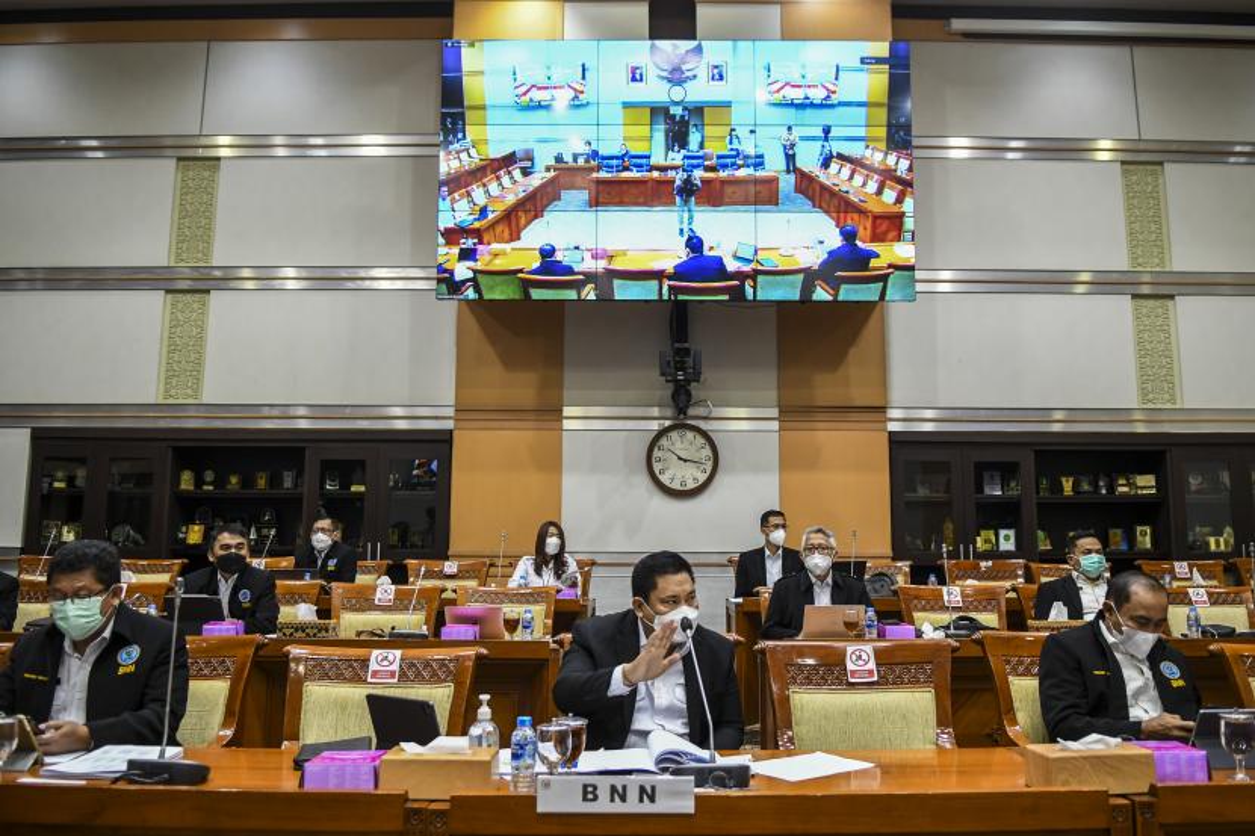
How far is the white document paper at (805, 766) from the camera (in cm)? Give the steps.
Edges: (755, 775), (860, 759)
True size ≈ 22.7 cm
Size in pixels = √((860 − 755)² + (775 − 759)²) = 106 px
Focal length ≈ 970 px
Depth = focal length × true size / size in pixels = 970 × 22.7 / 106 = 207.7 cm
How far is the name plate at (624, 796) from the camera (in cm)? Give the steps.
Edges: (535, 793), (694, 795)
True size ≈ 27.2 cm
Size in pixels = √((694 − 535)² + (795 − 793)²) = 159 px
Depth = focal length × true size / size in pixels = 970 × 27.2 / 159 = 165.9 cm
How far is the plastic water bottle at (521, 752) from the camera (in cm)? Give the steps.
Edges: (522, 715), (522, 789)
True size ≈ 15.2 cm
Size in pixels = 789 − 715 = 74 px
Depth = focal length × true size / size in pixels = 970 × 15.2 / 74 = 199.2 cm
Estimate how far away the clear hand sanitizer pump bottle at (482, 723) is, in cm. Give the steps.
Edges: (483, 693), (483, 749)
True size ≈ 12.0 cm
Size in pixels = 749 − 693 = 56 px
Depth = focal length × true size / size in pixels = 970 × 12.0 / 56 = 207.9 cm
